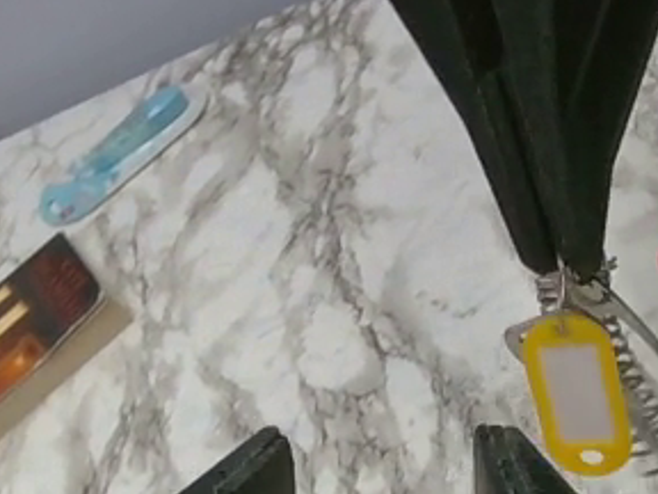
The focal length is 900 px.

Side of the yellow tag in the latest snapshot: right.
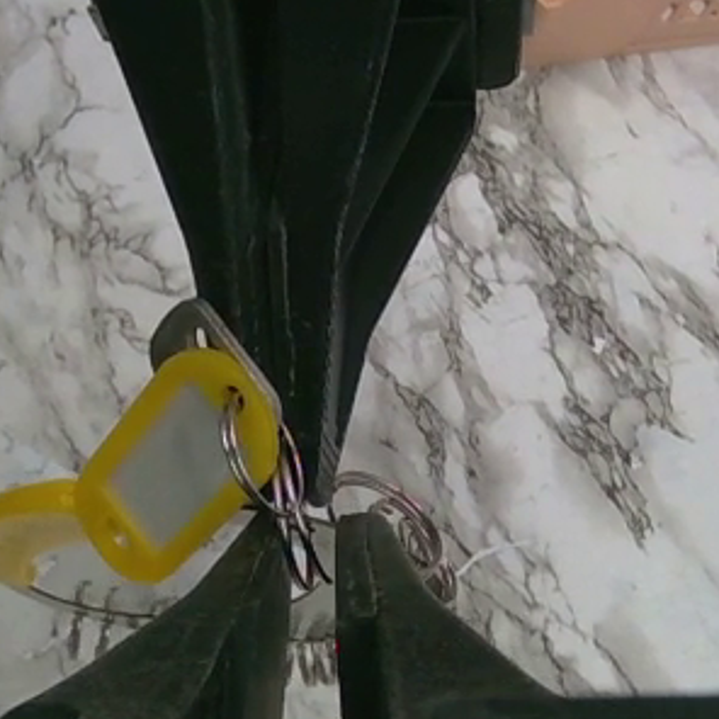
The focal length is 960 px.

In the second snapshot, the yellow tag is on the left.
